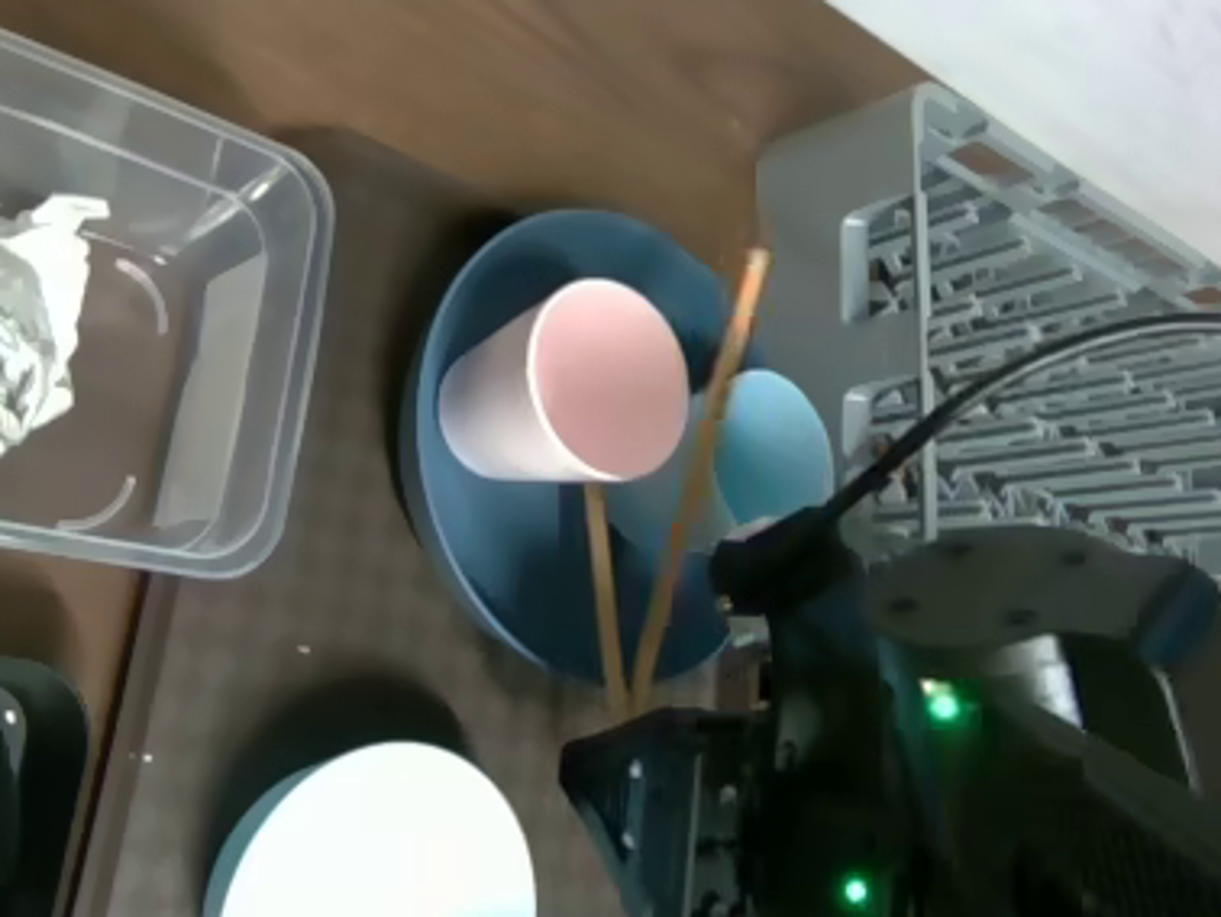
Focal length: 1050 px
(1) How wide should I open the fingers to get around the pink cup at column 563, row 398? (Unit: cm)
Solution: Roughly 9.5 cm
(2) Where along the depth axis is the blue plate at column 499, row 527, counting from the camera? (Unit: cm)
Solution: Roughly 45.3 cm
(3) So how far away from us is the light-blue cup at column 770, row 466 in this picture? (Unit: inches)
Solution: Roughly 17.8 in
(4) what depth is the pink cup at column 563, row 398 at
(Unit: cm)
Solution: Roughly 37.7 cm
